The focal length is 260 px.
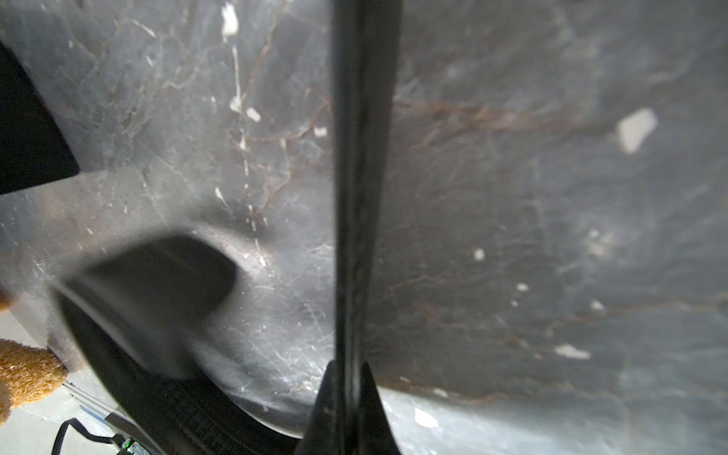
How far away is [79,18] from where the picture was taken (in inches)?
3.25

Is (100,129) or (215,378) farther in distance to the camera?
(215,378)

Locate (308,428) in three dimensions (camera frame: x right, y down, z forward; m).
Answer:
(-0.010, 0.043, 0.058)

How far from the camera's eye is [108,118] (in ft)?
0.319

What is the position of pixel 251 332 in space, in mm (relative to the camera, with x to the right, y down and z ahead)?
(-47, 45, 118)

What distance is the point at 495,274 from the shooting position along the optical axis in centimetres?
6.1

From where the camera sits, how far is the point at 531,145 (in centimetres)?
4.8

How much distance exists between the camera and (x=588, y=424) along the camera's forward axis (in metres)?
0.067

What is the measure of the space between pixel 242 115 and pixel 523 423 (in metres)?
0.118

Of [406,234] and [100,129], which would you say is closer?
[406,234]

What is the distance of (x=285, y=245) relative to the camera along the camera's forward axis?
86mm

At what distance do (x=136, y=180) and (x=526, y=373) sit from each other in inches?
6.02

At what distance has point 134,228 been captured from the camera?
12.4cm

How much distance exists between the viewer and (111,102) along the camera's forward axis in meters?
0.093

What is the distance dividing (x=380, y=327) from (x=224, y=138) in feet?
0.244

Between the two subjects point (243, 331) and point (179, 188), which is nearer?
point (179, 188)

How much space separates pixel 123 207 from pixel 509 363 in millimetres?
165

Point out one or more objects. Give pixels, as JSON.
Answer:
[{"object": "coiled belt", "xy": [362, 196]}]
